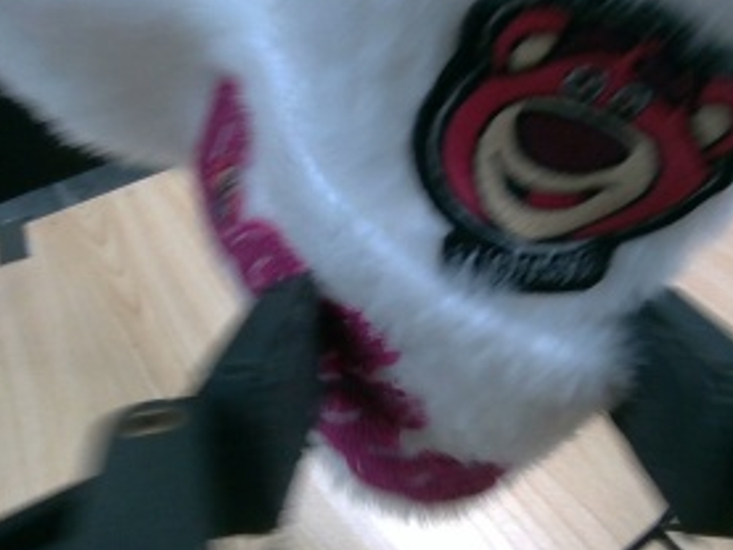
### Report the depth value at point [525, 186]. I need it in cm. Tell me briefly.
Point [525, 186] lies at roughly 9.2 centimeters from the camera.

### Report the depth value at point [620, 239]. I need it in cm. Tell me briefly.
Point [620, 239] lies at roughly 9.3 centimeters from the camera.

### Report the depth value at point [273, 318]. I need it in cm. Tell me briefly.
Point [273, 318] lies at roughly 8.2 centimeters from the camera.

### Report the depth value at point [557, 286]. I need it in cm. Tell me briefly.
Point [557, 286] lies at roughly 9.7 centimeters from the camera.

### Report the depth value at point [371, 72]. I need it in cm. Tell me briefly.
Point [371, 72] lies at roughly 8.7 centimeters from the camera.

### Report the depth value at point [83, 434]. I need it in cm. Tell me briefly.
Point [83, 434] lies at roughly 32.7 centimeters from the camera.

